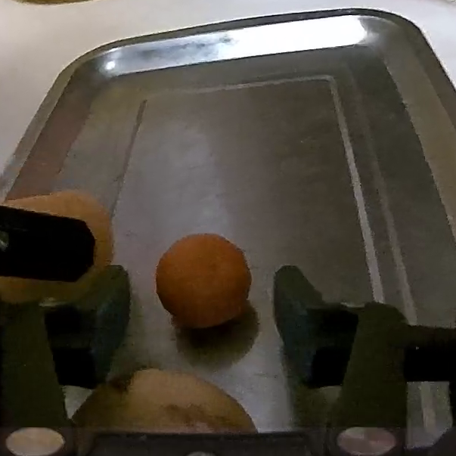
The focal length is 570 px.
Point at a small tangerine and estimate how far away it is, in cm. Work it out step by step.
Location: (203, 281)
Edge pixels: (155, 284), (250, 277)
Size in pixels = sqrt((250 - 155)^2 + (284 - 277)^2) = 95 px
Actual size: about 2.9 cm
Depth = focal length * actual size / size in pixels = 570 * 2.9 / 95 = 17.4 cm
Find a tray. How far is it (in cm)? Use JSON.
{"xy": [234, 31], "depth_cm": 32.2}
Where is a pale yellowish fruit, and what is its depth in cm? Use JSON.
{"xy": [165, 406], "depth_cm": 9.9}
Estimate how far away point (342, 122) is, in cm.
25.3
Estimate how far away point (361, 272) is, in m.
0.181
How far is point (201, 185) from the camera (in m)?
0.235
